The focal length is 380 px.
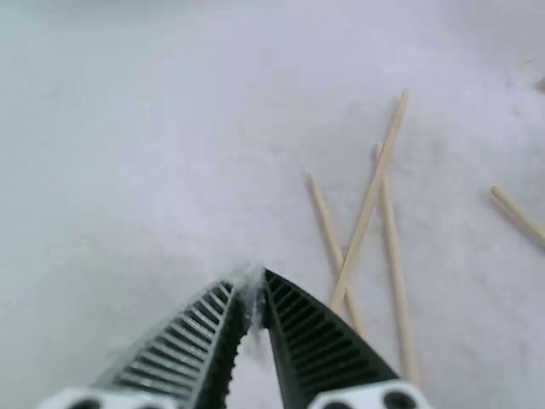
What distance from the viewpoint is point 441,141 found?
23.9 centimetres

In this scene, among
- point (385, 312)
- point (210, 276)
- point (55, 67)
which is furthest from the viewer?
point (55, 67)

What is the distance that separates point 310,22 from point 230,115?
0.099 m

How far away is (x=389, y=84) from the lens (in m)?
0.264

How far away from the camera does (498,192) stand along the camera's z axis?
0.219 m

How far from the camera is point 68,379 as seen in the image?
238mm

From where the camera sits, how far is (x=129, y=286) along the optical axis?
9.95 inches

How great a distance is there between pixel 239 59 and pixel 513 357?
0.267 m

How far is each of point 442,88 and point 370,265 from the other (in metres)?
0.128

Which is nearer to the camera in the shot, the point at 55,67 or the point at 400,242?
the point at 400,242

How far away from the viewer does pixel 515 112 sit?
0.771 feet

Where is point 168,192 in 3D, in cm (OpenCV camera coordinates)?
(-7.5, -0.9, 27.4)

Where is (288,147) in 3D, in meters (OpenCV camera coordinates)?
(0.010, -0.039, 0.264)

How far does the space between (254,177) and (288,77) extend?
3.31 inches

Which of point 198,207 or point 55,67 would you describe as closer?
point 198,207

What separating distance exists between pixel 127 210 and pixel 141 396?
21.8cm

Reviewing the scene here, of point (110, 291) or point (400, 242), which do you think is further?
point (110, 291)

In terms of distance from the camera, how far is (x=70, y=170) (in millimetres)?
304

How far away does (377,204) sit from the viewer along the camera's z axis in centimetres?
23.4

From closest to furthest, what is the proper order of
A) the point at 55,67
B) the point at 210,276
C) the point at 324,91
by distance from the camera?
the point at 210,276, the point at 324,91, the point at 55,67

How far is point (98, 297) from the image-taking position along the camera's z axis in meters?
0.255

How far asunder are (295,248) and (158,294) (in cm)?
9.3

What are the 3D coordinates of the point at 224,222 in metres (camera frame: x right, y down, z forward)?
(-0.032, 0.012, 0.254)
